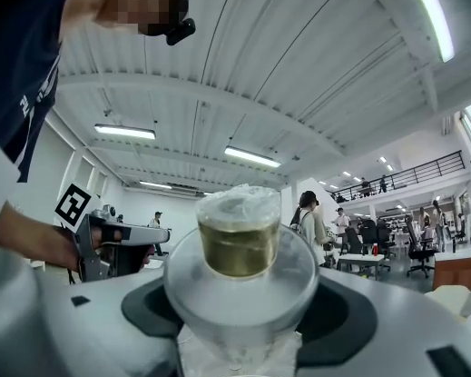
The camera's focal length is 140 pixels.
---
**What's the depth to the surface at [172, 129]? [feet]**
8.0 ft

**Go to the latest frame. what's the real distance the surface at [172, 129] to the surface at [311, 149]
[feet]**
9.6 ft

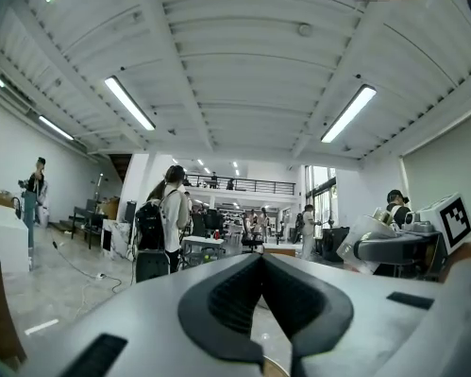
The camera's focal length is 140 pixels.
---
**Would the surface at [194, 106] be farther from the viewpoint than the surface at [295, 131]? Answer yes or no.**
no

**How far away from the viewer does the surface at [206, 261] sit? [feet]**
8.9 ft

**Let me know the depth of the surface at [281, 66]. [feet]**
4.3 ft

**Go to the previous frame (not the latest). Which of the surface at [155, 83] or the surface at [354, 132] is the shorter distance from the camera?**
the surface at [155, 83]

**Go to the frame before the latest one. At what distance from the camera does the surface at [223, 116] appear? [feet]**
6.9 ft

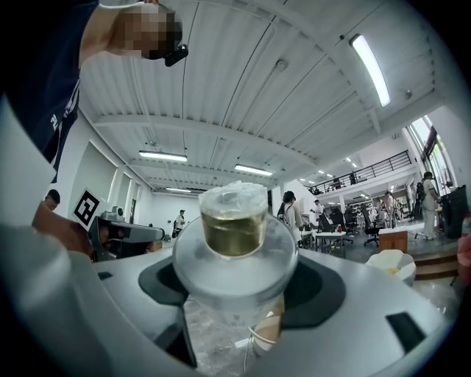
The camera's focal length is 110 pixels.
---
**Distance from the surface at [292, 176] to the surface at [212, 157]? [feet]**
9.5 ft

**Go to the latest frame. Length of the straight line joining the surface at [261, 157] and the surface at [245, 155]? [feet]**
1.6 ft

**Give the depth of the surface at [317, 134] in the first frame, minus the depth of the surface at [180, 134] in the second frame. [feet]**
-3.5 ft

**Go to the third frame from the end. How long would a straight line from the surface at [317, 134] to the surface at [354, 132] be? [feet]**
2.5 ft

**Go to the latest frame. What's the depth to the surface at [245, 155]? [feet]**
9.9 ft

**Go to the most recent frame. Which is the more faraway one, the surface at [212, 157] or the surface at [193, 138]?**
the surface at [212, 157]

